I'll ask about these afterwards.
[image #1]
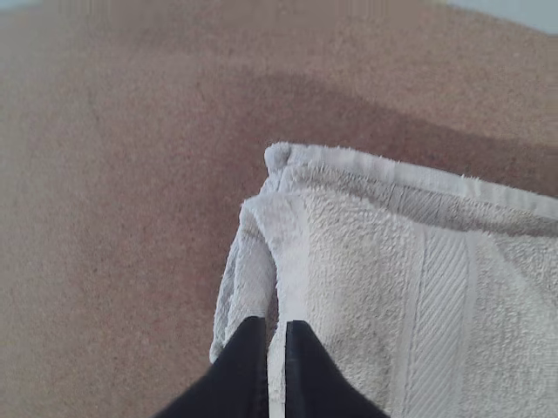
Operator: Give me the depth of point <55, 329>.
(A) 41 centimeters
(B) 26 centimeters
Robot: B
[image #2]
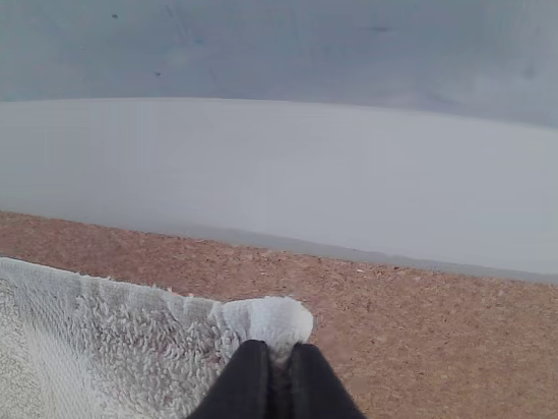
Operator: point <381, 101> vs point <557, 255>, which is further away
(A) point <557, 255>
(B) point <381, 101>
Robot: B
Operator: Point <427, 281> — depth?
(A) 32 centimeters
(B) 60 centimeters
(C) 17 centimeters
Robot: C
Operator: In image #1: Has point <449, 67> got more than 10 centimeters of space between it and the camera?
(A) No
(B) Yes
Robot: B
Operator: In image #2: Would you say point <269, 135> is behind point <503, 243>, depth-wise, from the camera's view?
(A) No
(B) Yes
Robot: B
